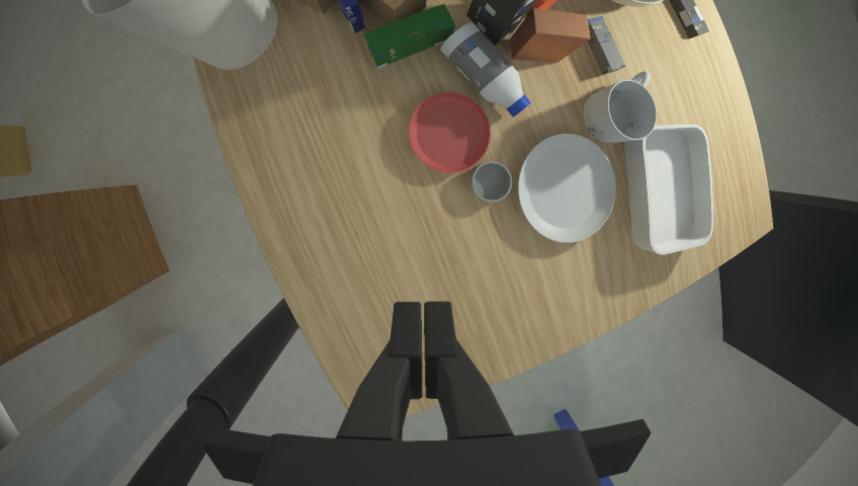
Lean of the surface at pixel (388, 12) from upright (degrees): 0°
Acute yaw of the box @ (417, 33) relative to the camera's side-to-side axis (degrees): 24°
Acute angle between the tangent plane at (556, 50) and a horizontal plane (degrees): 90°
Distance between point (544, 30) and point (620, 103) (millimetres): 189 mm
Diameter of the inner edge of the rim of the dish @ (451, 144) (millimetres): 99 mm
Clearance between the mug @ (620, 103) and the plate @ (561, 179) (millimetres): 14 mm
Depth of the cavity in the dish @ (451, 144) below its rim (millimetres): 14 mm
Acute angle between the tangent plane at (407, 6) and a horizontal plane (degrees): 89°
